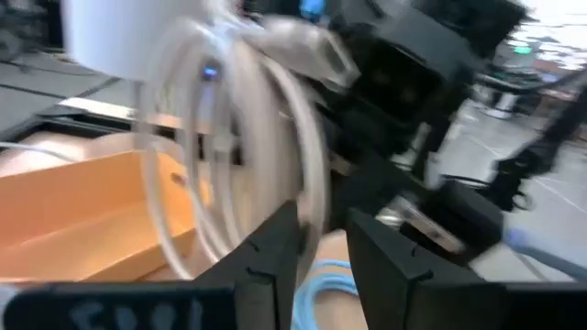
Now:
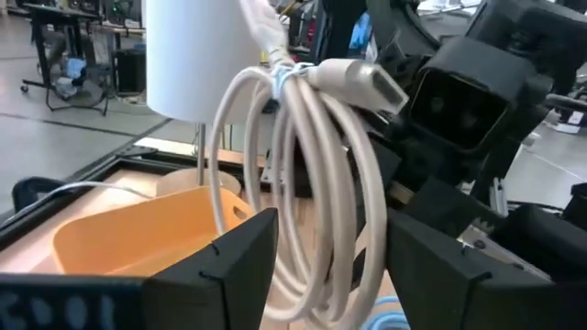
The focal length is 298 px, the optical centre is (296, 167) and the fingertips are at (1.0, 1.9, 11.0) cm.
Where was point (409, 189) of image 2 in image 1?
[346, 160]
